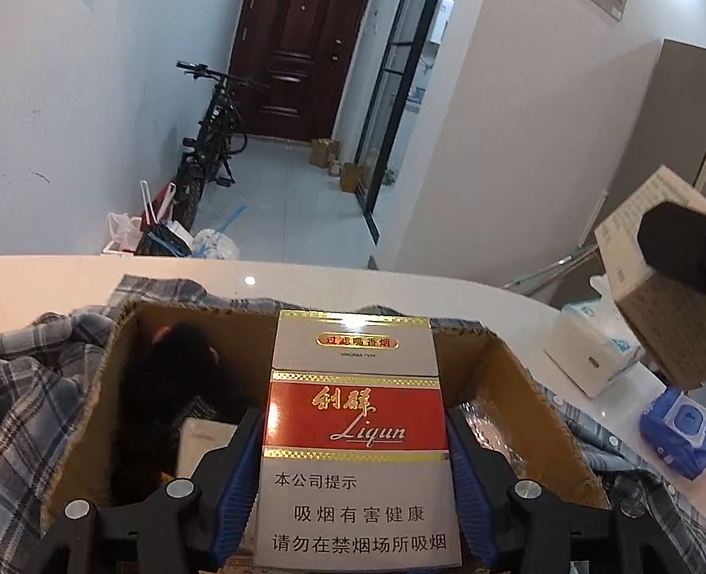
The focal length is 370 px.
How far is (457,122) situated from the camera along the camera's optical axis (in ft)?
4.13

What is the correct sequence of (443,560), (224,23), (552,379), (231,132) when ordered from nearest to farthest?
1. (443,560)
2. (552,379)
3. (231,132)
4. (224,23)

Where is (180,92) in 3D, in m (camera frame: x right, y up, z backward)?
(-1.057, 1.225, -1.904)

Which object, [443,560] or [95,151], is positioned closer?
[443,560]

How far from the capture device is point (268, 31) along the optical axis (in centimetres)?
301.0

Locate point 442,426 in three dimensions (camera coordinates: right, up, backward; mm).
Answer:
(28, -43, -107)

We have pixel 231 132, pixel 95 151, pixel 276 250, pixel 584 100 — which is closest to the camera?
pixel 95 151

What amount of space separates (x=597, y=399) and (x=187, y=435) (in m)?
0.40

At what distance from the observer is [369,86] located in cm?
276.6

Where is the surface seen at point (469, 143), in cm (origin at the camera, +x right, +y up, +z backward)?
(44.2, 55.7, -131.0)

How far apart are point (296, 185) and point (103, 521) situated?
279.0cm

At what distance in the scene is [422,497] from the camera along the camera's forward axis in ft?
0.30

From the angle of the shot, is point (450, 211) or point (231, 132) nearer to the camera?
point (450, 211)

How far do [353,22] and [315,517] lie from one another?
4.05 meters

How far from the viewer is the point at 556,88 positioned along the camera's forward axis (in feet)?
3.89

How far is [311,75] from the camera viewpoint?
3.37 metres

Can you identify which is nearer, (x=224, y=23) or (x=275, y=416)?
(x=275, y=416)

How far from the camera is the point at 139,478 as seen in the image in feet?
0.40

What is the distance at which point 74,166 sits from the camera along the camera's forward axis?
0.93 metres

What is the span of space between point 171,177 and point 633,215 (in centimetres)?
248.4

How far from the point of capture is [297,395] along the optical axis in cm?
11.0

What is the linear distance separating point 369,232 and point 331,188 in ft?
2.30

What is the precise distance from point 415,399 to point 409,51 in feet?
8.12
